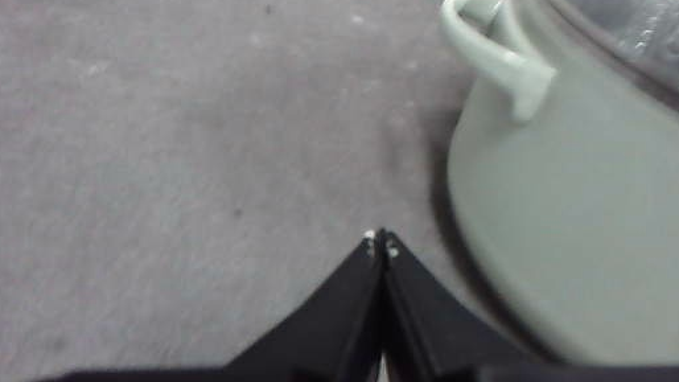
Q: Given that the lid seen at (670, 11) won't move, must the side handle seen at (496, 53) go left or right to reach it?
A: right
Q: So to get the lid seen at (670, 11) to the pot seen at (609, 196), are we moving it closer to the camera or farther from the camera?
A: closer
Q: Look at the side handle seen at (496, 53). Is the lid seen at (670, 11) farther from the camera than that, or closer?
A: farther
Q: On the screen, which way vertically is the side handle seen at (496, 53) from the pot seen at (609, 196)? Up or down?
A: up
